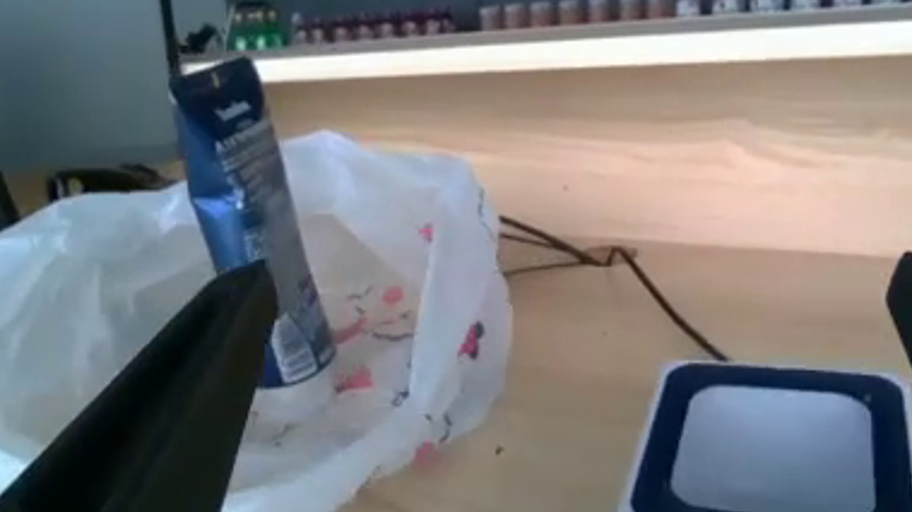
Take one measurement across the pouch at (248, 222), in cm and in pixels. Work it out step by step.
Real size ≈ 17.4 cm
Opposite edges: (205, 68), (295, 385)
Apparent size = √((295 - 205)² + (385 - 68)²) = 330 px
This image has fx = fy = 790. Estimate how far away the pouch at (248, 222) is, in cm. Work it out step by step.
Distance from the camera = focal length × real size / apparent size = 790 × 17.4 / 330 = 41.7 cm
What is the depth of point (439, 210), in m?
0.46
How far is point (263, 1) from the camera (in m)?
2.35
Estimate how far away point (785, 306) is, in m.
0.54
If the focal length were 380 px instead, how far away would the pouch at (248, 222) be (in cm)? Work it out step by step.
Distance from the camera = focal length × real size / apparent size = 380 × 17.4 / 330 = 20.0 cm
